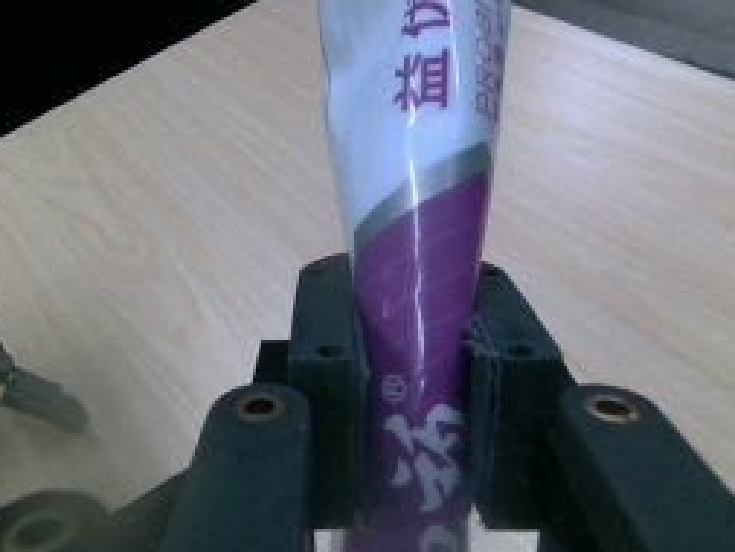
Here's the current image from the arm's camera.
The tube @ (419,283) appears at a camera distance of 8.4 cm.
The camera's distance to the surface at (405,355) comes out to 8.5 cm.
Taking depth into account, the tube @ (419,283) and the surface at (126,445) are 25.6 cm apart.
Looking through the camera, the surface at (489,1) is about 8.4 cm away.
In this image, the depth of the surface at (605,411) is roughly 7.3 cm.
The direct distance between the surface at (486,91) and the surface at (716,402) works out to 23.8 cm.
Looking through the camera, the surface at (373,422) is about 8.6 cm away.
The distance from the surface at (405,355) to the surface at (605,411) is 2.5 cm.
